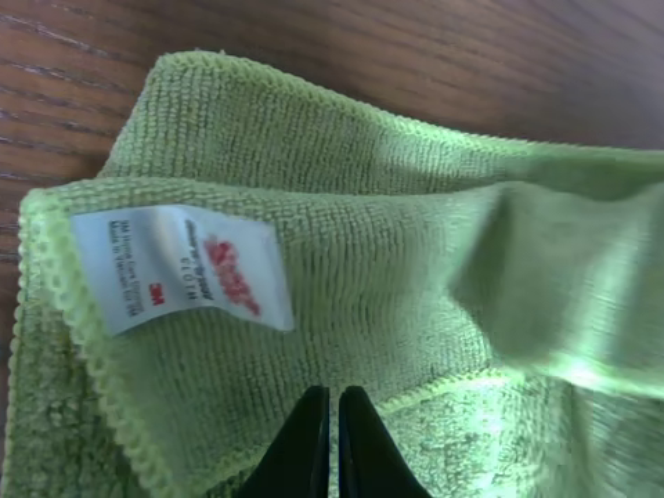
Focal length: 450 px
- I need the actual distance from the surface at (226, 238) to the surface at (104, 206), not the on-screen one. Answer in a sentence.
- The direct distance between the surface at (226, 238) and the surface at (104, 206) works out to 2.4cm.
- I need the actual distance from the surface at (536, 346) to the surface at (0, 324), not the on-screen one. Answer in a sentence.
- The direct distance between the surface at (536, 346) and the surface at (0, 324) works out to 12.9cm.
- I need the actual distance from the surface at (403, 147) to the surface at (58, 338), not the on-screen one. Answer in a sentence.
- The direct distance between the surface at (403, 147) and the surface at (58, 338) works out to 9.7cm.
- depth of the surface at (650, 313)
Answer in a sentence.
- The image puts the surface at (650, 313) at a depth of 12.8cm.
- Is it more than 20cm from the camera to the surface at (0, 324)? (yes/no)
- no
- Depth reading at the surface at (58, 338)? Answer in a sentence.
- Along the camera's viewing axis, the surface at (58, 338) is 8.3cm out.
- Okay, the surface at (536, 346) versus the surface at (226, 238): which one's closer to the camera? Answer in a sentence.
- Of the surface at (536, 346) and the surface at (226, 238), the camera is closer to the surface at (226, 238).
